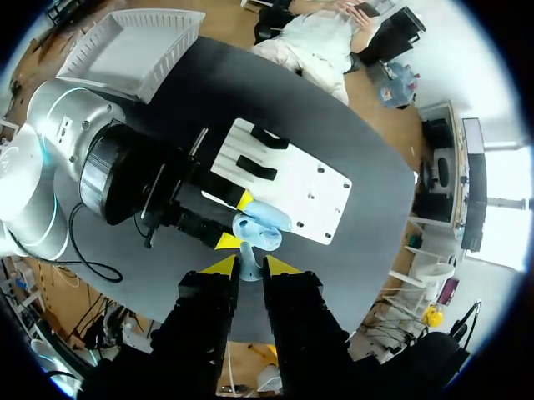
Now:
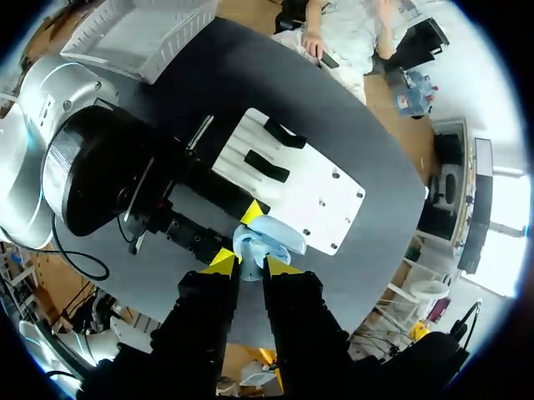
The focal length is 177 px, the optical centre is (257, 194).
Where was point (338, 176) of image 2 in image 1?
[323, 170]
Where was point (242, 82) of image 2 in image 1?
[228, 96]
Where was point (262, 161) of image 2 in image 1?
[252, 164]
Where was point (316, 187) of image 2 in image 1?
[303, 182]
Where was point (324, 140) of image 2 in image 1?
[307, 140]
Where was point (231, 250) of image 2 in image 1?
[232, 235]
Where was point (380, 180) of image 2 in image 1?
[365, 170]
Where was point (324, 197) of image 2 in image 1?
[312, 190]
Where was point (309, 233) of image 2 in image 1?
[302, 225]
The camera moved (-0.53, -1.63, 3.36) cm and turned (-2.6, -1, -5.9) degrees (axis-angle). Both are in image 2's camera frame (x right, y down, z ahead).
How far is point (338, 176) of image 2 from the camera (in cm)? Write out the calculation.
Match in image 1: (323, 170)
Lens distortion: too large to triangulate
Depth ≈ 30.8 cm
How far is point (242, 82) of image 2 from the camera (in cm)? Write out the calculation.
Match in image 1: (228, 96)
Lens distortion: too large to triangulate
Depth ≈ 26.7 cm
